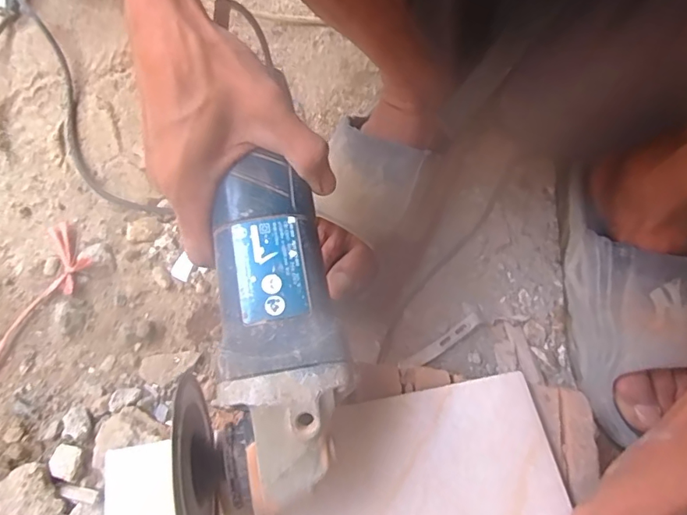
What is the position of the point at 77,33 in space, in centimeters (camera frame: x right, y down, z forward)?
(-30.3, -25.5, 54.7)

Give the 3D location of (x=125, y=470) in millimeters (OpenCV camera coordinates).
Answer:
(-133, 130, 293)

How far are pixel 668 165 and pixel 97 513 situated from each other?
19.12 inches

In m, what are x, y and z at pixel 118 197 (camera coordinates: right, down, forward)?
(-0.225, -0.060, 0.481)

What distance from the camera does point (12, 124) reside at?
19.66 inches

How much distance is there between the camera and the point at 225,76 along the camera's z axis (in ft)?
0.846

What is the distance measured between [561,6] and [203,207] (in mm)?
232

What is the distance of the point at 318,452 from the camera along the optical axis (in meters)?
0.235

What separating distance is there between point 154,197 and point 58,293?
0.125 meters

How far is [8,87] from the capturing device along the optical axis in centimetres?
50.9

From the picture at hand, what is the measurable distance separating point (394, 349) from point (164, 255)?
0.235 meters

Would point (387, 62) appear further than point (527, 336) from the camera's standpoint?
No

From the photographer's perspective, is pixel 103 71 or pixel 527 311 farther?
pixel 103 71

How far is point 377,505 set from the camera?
29.2 cm

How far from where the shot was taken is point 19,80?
0.512m

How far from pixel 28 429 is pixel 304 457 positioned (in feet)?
0.923

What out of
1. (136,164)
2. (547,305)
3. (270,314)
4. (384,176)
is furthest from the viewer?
(136,164)

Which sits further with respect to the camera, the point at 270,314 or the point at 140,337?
the point at 140,337

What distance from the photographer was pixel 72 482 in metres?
0.369

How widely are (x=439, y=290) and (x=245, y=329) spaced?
246 mm

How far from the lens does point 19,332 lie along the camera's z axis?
420 millimetres

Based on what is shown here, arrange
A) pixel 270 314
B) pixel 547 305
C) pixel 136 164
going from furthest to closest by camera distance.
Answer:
1. pixel 136 164
2. pixel 547 305
3. pixel 270 314

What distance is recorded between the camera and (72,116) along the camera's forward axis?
50.7 cm
